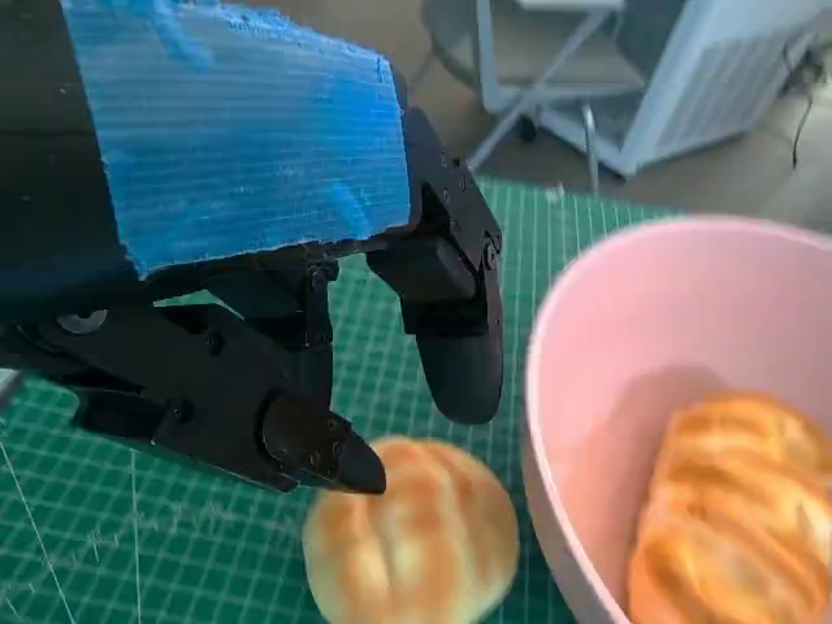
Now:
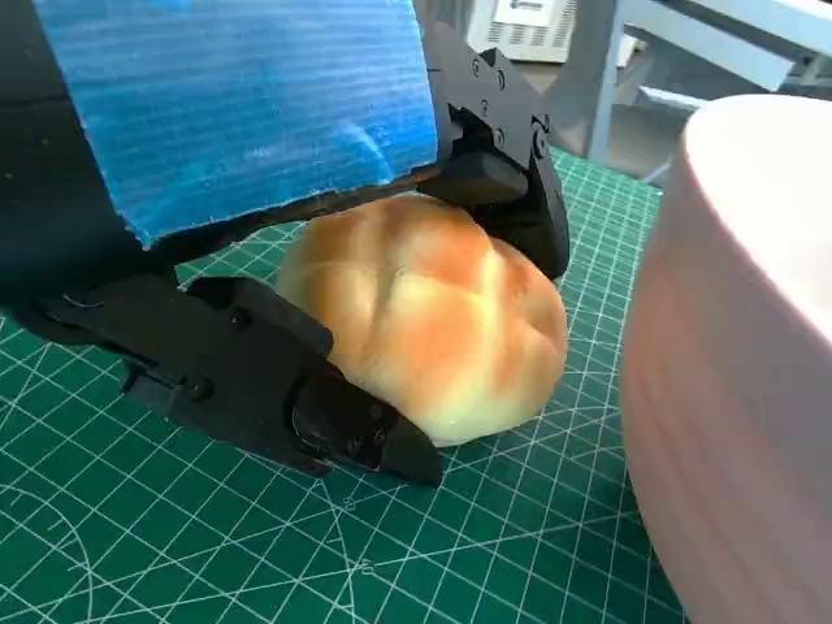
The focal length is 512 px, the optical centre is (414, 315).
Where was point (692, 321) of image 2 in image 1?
[545, 525]
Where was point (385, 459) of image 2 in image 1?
on the gripper
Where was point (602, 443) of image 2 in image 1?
hidden
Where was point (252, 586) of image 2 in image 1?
out of view
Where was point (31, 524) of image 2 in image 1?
out of view
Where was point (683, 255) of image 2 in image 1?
[535, 486]
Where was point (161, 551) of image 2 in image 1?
out of view
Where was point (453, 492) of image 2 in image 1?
hidden
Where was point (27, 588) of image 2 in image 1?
out of view
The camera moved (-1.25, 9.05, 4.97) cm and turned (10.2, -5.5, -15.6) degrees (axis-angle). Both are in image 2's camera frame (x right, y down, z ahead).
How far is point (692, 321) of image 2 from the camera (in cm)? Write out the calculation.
Same point in image 1: (545, 525)
Lens distortion: small
Corrected for the turn = (545, 525) rotated by (-10.2, 5.5, 15.6) degrees = (531, 687)
Disparity in y = 687 - 321 = 366 px
Pixels from centre = 687 - 315 = 372 px
Depth = (focal length × move down - pixels from centre × move ahead) / disparity = (512 × 9.05 - 372 × 4.97) / 366 = (4633.6 - 1848.84) / 366 = 2784.76 / 366 = 7.6 cm
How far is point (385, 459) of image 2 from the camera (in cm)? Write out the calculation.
Same point in image 1: it moves with the camera, so can't triangulate
Depth by eye ≈ 11.0 cm
